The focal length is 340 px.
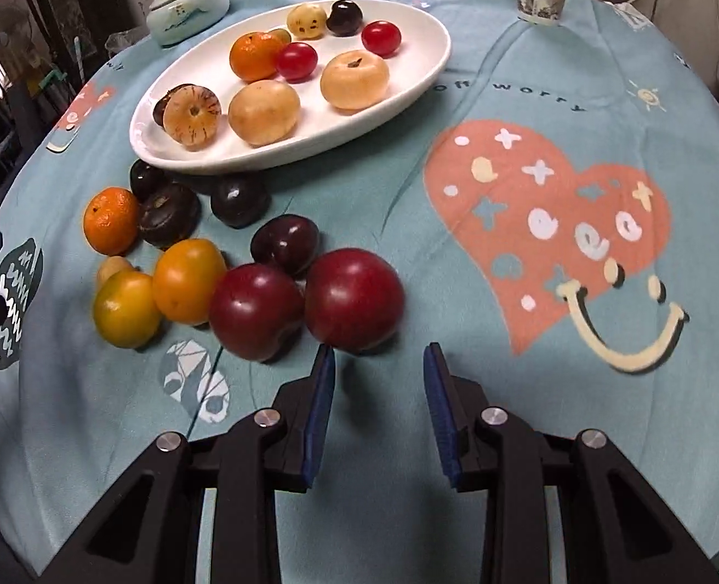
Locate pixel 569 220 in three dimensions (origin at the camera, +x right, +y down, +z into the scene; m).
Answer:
(0.108, -0.036, 0.147)

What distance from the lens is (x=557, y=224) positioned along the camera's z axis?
0.147m

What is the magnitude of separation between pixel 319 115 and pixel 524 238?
14.7cm

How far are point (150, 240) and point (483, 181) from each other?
0.190 m

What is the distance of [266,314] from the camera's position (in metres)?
0.121

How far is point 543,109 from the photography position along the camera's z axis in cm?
18.2

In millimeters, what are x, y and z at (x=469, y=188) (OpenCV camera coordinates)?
(57, -54, 163)

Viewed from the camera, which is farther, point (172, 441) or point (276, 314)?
point (276, 314)

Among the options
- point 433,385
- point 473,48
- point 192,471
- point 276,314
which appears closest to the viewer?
point 192,471

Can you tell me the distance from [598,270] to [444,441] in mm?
121

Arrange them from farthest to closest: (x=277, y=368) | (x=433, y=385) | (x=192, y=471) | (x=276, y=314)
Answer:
(x=277, y=368), (x=276, y=314), (x=433, y=385), (x=192, y=471)

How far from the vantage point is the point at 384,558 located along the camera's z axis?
0.104 m

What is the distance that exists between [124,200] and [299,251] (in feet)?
0.438

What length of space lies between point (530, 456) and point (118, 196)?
0.239 metres

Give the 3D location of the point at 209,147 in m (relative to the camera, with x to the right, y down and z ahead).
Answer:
(-0.105, -0.097, 0.199)

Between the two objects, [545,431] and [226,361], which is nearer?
[545,431]

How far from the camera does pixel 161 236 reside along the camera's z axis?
6.50 inches

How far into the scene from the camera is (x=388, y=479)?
11.8 cm

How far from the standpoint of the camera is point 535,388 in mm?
122

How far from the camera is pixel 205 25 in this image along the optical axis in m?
0.340

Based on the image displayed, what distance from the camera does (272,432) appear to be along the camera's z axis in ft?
0.252

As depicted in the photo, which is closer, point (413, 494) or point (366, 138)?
point (413, 494)

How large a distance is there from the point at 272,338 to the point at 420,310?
0.208ft
